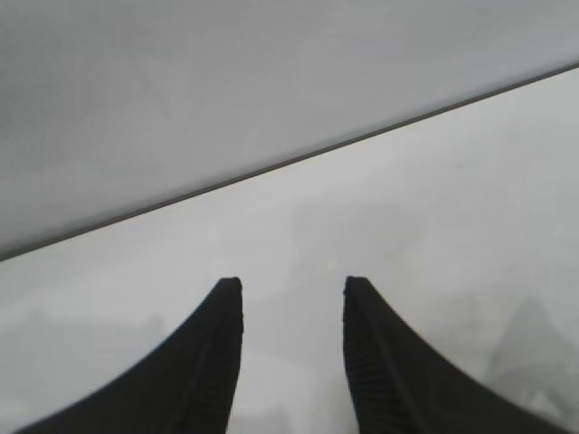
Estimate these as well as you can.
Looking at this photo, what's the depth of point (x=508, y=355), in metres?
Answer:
Point (x=508, y=355) appears at a camera distance of 0.319m.
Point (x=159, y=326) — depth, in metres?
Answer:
The z-distance from the camera to point (x=159, y=326) is 0.271m.
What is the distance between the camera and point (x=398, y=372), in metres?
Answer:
Point (x=398, y=372) is at a depth of 0.079m.
